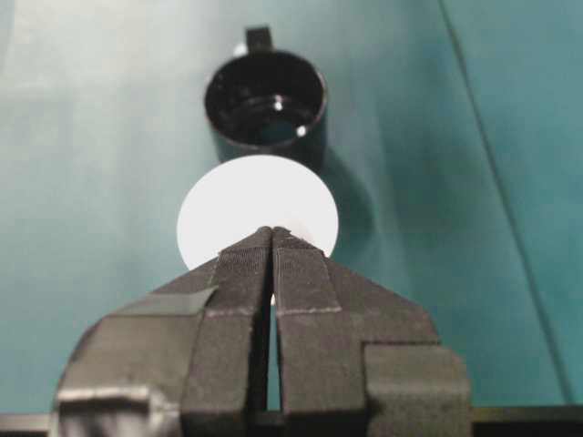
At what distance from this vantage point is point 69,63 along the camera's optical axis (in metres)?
0.455

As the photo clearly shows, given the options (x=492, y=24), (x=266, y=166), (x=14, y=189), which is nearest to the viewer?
(x=266, y=166)

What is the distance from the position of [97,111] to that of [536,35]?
1.082 ft

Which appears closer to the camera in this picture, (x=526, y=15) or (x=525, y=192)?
(x=525, y=192)

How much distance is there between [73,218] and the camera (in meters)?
0.391

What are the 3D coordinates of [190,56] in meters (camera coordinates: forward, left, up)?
(0.451, 0.074, 0.130)

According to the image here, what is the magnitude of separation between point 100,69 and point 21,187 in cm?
11.0

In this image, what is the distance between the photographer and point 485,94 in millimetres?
418

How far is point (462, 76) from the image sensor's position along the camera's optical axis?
427 millimetres

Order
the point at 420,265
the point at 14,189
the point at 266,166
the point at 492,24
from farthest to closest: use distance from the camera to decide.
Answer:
the point at 492,24 → the point at 14,189 → the point at 420,265 → the point at 266,166

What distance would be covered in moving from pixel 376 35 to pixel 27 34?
0.907ft

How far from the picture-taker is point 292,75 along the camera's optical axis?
14.62 inches

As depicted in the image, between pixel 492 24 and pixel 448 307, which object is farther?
pixel 492 24

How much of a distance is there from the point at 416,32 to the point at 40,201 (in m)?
0.299

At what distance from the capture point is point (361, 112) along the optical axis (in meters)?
0.417

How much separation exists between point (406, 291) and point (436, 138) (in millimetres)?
114

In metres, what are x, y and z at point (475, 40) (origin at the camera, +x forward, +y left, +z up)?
(0.443, -0.140, 0.140)

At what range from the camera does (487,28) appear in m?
0.447

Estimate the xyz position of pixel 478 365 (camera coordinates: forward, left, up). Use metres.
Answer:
(0.331, -0.107, -0.078)

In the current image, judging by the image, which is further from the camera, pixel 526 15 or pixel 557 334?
pixel 526 15

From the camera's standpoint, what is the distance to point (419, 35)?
448 mm

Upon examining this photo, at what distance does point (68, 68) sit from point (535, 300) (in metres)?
0.369

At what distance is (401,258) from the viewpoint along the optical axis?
1.191 feet
